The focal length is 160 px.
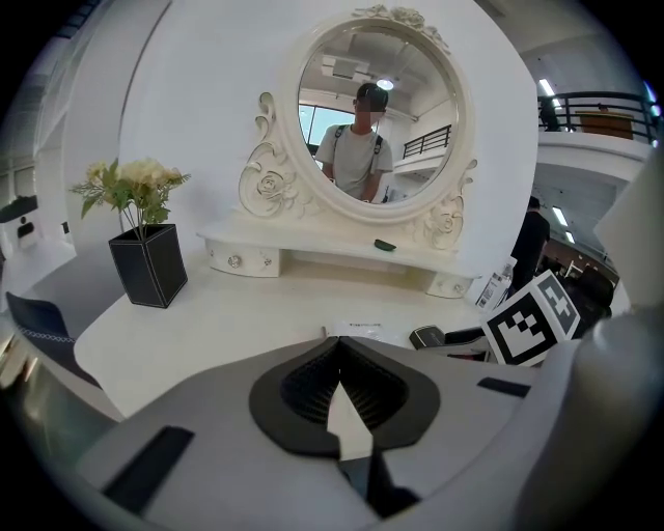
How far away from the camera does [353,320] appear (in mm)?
262

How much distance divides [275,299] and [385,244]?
27.5cm

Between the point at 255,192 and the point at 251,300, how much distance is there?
254 millimetres

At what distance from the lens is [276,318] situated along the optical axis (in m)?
0.233

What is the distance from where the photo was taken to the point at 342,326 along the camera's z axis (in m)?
0.245

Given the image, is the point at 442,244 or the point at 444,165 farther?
the point at 442,244

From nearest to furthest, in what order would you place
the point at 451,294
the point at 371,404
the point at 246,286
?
the point at 371,404, the point at 246,286, the point at 451,294

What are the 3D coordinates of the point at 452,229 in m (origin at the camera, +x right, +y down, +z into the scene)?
(0.373, -0.107, 0.418)

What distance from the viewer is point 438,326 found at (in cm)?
28.1

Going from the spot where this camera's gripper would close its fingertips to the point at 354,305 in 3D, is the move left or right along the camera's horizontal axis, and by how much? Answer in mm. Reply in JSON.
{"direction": "right", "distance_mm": 32}

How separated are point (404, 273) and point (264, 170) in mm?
489

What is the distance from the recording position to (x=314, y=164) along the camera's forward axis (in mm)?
324

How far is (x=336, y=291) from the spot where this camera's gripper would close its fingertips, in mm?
222

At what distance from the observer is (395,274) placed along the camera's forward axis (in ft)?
1.539

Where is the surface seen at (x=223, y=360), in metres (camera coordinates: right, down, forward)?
(-0.136, 0.119, 0.151)

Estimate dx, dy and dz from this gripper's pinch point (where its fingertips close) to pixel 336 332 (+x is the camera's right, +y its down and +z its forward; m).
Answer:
(-0.004, 0.053, 0.121)

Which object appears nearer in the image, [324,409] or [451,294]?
[324,409]

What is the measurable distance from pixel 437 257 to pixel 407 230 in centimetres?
12.7

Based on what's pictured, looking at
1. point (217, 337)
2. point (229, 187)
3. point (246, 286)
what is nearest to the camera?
point (217, 337)

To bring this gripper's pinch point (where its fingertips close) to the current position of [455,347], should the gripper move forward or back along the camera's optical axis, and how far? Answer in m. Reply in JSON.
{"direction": "forward", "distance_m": 0.045}

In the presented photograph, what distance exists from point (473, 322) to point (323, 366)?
1.408 feet

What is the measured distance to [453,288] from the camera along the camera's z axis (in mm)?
377

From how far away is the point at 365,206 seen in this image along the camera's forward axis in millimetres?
373

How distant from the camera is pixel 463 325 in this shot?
29.1cm

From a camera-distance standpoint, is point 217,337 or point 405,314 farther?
point 405,314

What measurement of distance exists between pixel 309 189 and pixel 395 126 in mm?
5841

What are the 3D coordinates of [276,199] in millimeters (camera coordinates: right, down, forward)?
(-140, -156, 353)
